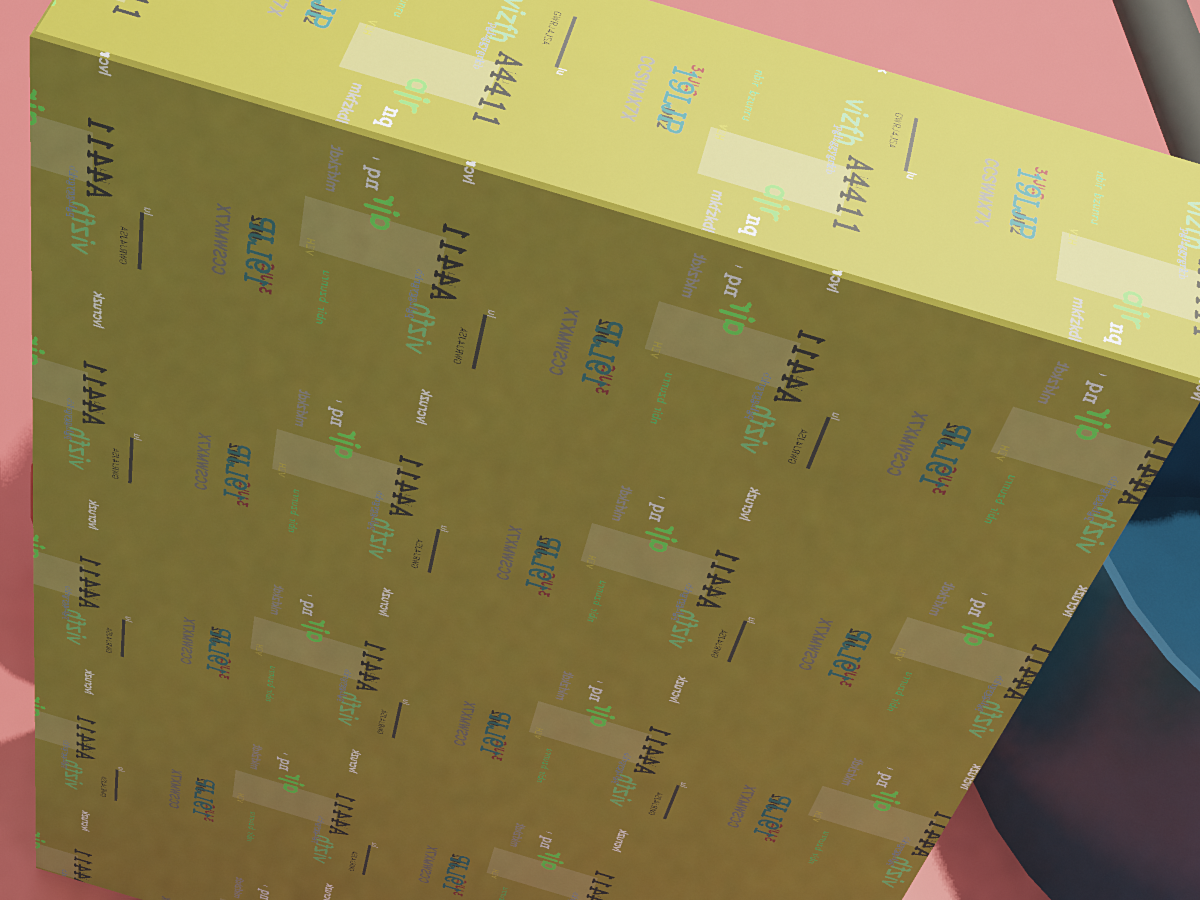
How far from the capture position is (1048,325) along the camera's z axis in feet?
1.273

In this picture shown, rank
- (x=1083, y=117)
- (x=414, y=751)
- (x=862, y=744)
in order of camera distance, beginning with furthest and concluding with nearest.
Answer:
(x=1083, y=117) > (x=414, y=751) > (x=862, y=744)

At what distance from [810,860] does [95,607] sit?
6.76 inches

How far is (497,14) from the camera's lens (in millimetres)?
412

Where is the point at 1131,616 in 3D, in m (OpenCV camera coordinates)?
(0.136, 0.043, 0.585)

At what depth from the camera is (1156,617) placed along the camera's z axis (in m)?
0.731

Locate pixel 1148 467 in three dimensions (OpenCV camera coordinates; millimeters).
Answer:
(97, 3, 404)

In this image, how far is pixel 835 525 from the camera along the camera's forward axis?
1.425ft

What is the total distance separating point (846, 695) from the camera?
0.473 metres

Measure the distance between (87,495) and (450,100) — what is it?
5.40 inches

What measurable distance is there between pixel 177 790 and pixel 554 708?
0.116 metres

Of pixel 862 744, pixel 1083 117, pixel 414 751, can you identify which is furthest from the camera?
pixel 1083 117

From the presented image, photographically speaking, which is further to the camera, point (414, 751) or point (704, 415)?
point (414, 751)

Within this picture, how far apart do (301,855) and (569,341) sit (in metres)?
0.211

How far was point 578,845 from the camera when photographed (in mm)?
539

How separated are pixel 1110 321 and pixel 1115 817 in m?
0.266

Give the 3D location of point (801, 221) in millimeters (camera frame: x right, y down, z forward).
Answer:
(35, -39, 393)

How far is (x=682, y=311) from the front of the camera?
0.401 meters

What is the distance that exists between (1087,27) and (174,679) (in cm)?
54.7

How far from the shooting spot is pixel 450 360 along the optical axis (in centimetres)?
42.4

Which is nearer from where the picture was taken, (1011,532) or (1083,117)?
(1011,532)

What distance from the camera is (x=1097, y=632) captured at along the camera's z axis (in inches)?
23.67
